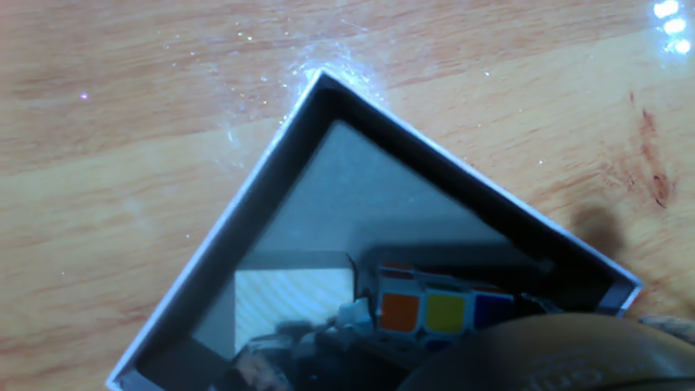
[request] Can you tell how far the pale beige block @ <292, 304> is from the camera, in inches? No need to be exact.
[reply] Maybe 8 in.
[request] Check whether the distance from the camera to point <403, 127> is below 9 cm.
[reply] no
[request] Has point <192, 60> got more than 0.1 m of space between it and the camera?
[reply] yes
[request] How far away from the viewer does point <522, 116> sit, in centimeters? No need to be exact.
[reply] Somewhere near 26 cm.
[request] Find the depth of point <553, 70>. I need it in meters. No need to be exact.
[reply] It's roughly 0.26 m from the lens.
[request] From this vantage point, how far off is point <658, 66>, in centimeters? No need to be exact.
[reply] Close to 26 cm.
